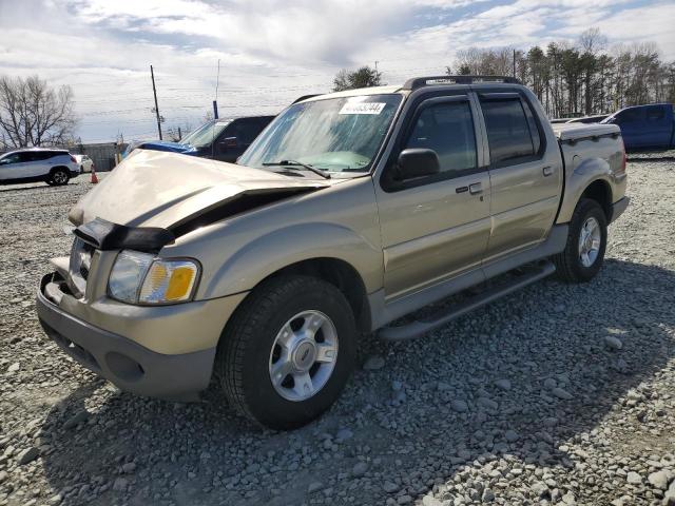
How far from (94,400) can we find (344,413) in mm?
1605

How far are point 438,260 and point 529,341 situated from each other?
3.28 feet

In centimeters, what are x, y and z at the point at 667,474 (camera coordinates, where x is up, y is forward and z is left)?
(-102, 238, -152)

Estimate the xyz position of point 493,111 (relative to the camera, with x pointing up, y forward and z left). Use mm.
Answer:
(1117, 4062, -1225)

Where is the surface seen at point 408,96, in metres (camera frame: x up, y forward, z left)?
(1.06, 3.50, -0.48)

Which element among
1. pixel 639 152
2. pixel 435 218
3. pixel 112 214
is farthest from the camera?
pixel 639 152

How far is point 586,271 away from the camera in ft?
16.2

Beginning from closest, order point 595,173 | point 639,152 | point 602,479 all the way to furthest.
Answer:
point 602,479 < point 595,173 < point 639,152

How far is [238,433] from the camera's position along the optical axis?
2871mm

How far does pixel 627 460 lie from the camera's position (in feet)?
8.22

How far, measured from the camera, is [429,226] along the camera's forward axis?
3422 millimetres

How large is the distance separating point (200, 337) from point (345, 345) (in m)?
0.89

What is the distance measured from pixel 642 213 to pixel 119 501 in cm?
811

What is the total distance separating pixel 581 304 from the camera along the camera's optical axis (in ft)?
14.8

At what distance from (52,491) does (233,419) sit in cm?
95

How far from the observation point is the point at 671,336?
12.4 ft

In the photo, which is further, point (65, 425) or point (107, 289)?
point (65, 425)

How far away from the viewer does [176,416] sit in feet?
10.0

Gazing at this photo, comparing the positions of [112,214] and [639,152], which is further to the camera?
[639,152]

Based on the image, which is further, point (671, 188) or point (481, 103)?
point (671, 188)

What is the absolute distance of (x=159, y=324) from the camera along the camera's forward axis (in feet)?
7.77

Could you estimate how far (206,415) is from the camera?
10.0ft

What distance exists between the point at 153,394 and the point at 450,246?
214 cm
